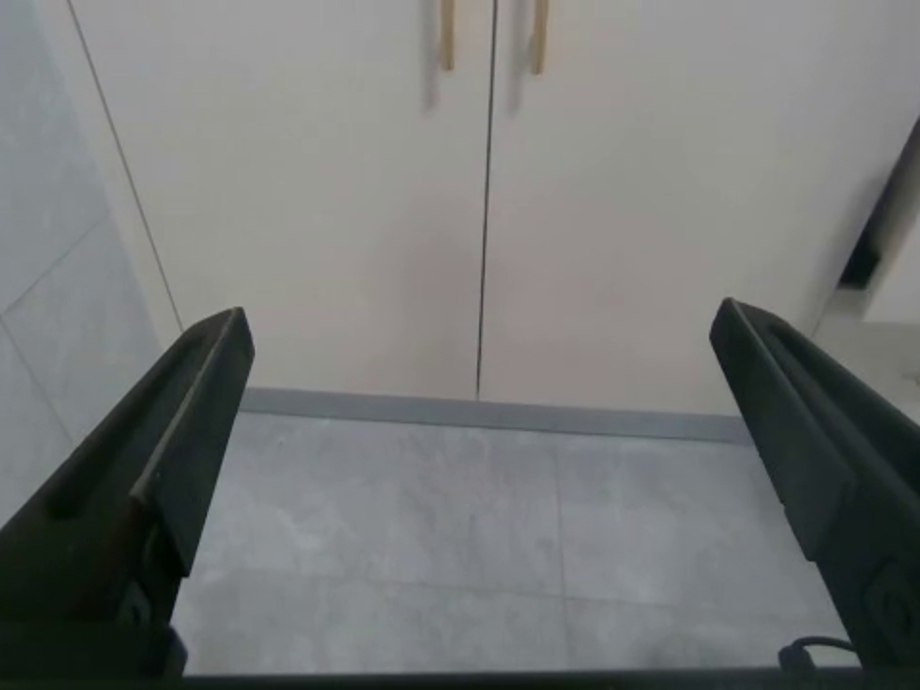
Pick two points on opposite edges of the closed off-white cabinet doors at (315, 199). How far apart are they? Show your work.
Physical size ≈ 38.0 cm
Edges: (140, 199), (483, 199)
Apparent size = 483 - 140 = 343 px
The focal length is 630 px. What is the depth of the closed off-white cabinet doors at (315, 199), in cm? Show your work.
Distance from the camera = focal length * physical size / apparent size = 630 * 38.0 / 343 = 69.8 cm
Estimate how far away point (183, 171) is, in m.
0.665
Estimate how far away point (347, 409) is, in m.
0.962
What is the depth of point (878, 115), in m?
0.564
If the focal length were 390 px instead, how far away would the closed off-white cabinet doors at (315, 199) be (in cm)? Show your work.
Distance from the camera = focal length * physical size / apparent size = 390 * 38.0 / 343 = 43.2 cm
